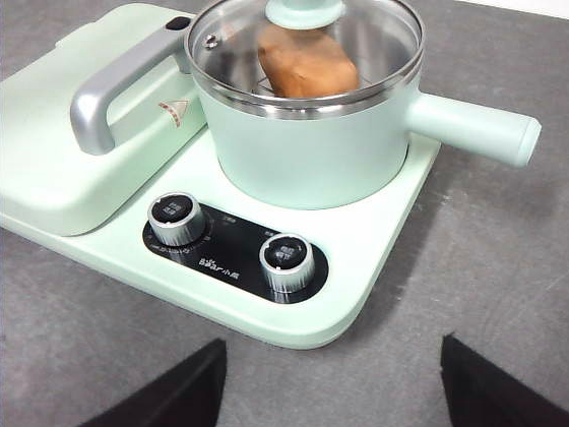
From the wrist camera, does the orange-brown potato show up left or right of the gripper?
left
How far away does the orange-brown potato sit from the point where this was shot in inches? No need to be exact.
12 in
